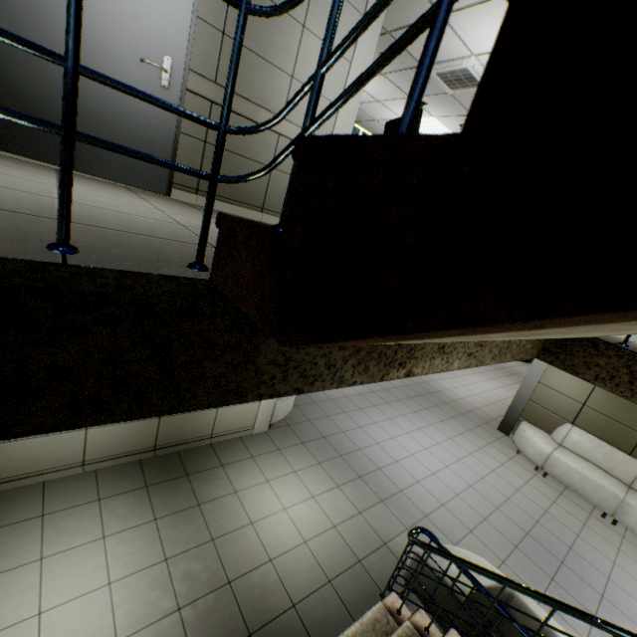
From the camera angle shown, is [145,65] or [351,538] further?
[351,538]

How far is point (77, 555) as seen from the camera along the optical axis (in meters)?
3.16

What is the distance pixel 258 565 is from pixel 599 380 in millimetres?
3754

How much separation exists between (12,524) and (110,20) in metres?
4.69

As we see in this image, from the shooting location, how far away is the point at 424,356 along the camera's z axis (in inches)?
55.4

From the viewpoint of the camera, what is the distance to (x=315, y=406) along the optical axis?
688 cm

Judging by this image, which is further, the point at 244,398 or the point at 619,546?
the point at 619,546

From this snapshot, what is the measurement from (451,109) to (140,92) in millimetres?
8362

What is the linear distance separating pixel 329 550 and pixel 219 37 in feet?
18.9

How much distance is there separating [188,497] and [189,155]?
407cm

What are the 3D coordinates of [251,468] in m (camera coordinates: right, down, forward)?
(-1.01, 2.26, 4.81)

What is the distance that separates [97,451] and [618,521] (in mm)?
8814

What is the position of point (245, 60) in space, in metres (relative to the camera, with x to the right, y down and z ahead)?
(-0.75, -2.65, 3.27)

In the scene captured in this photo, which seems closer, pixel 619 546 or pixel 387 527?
pixel 387 527

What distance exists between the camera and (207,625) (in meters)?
2.95

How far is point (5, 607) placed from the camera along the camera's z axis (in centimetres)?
268

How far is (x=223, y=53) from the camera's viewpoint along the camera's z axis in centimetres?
314

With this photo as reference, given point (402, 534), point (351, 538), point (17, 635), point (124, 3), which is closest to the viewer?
point (124, 3)

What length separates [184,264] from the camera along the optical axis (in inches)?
36.4

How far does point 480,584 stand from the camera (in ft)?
9.88

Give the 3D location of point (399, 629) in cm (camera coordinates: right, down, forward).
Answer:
(78, 297, 304)

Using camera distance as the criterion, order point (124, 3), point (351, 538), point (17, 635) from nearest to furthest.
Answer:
point (124, 3), point (17, 635), point (351, 538)

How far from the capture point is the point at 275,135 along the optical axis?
12.3ft
